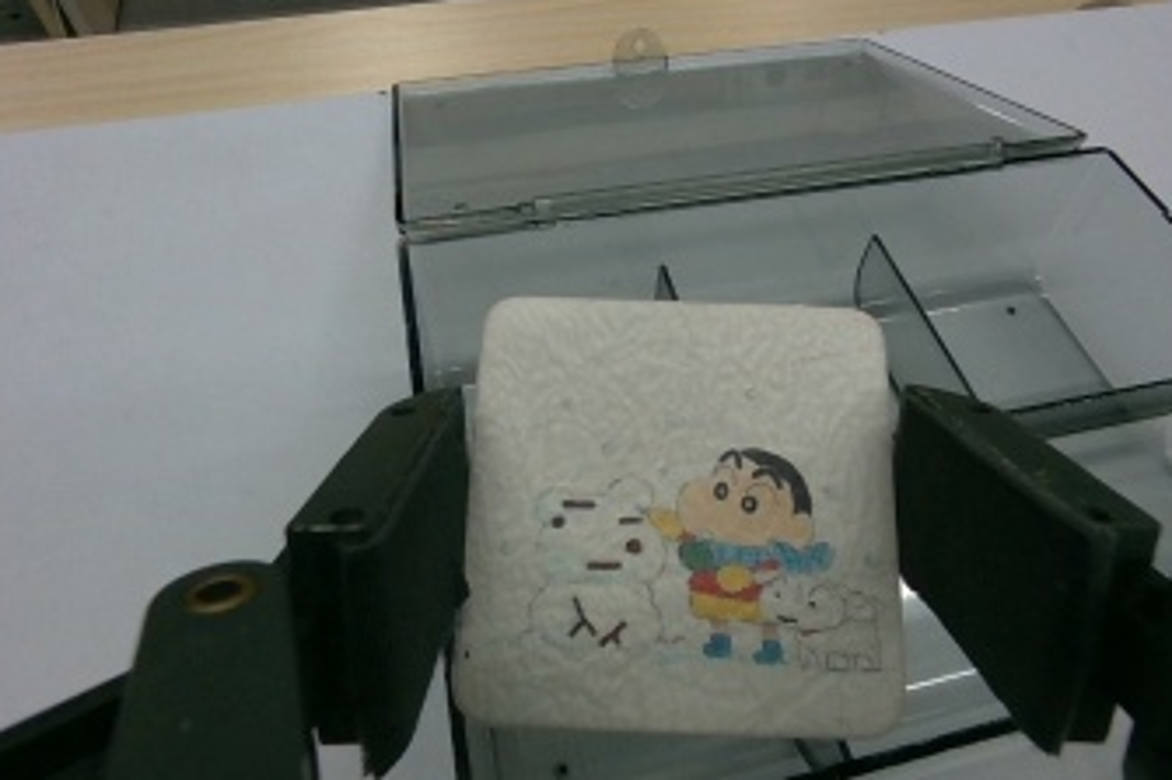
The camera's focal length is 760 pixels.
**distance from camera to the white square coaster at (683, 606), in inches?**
3.4 in

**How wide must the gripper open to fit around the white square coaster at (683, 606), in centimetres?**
5.0 cm

